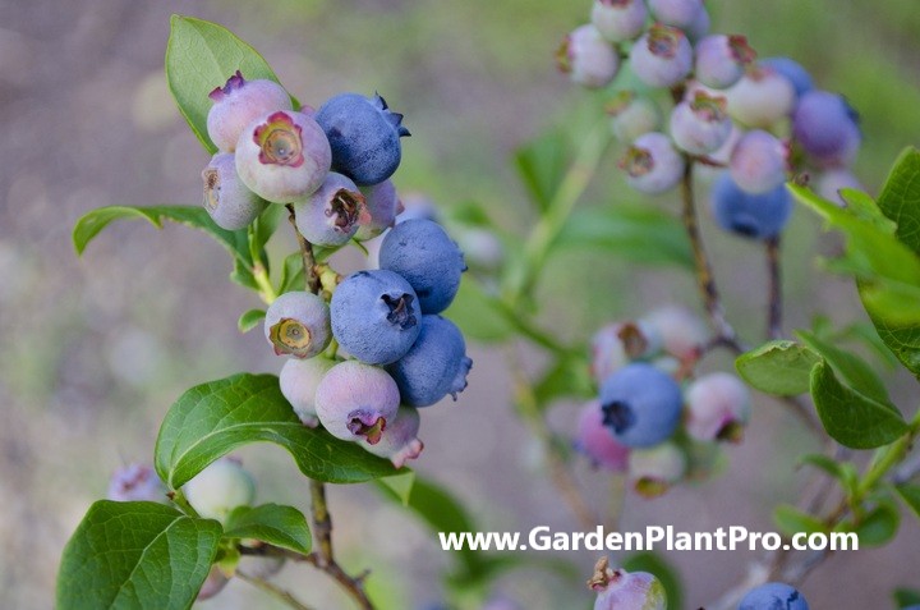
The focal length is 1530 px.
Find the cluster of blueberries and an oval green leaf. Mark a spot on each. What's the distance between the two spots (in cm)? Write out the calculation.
Cluster of blueberries: at (360, 302), depth: about 21.7 cm
Oval green leaf: at (252, 422), depth: about 23.5 cm
Difference across the image: about 2.6 cm
Depth difference = 23.5 - 21.7 = 1.8 cm
Total distance = sqrt(difference across the image^2 + depth difference^2) = sqrt(2.6^2 + 1.8^2) = 3.2 cm
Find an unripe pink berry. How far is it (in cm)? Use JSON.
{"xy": [242, 108], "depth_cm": 22.2}
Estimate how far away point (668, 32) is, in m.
0.270
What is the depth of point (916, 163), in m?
0.223
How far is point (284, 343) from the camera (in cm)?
22.4
